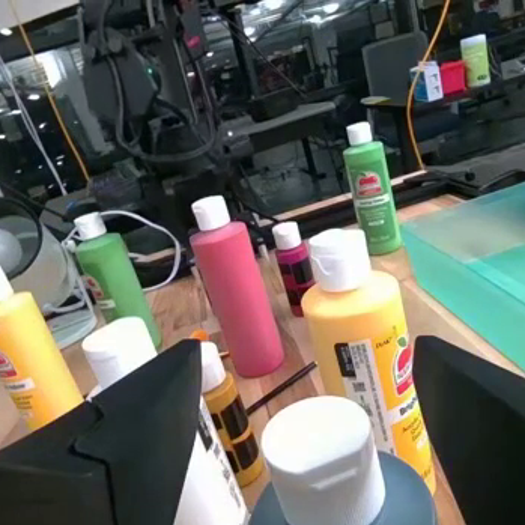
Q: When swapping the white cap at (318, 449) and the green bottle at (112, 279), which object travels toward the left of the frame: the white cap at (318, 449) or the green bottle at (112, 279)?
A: The white cap.
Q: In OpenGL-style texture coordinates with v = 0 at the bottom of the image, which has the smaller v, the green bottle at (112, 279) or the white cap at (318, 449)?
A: The white cap.
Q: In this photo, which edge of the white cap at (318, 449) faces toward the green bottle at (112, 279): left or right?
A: Left.
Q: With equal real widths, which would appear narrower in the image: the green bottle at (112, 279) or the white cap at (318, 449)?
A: The green bottle.
